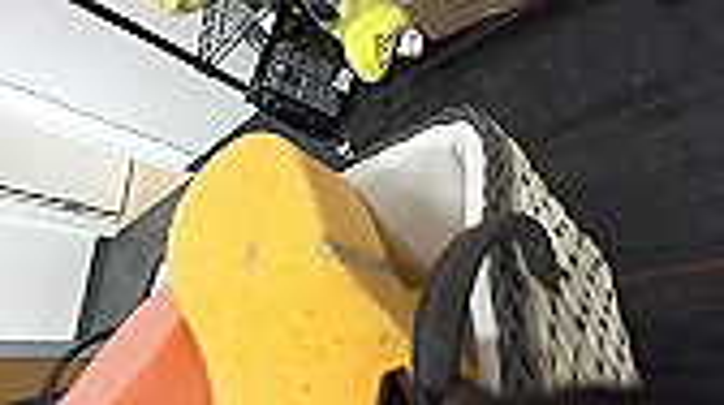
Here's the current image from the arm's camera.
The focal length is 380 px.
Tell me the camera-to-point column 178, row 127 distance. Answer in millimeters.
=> It's 1761 millimetres away.
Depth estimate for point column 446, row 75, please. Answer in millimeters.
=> Estimated at 1123 millimetres.
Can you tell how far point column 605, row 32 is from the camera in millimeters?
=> Depth: 839 millimetres.
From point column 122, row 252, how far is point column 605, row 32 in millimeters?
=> roughly 3029 millimetres
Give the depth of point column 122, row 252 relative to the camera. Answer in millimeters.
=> 2742 millimetres.
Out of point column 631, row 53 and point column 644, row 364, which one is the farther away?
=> Point column 631, row 53 is further away.
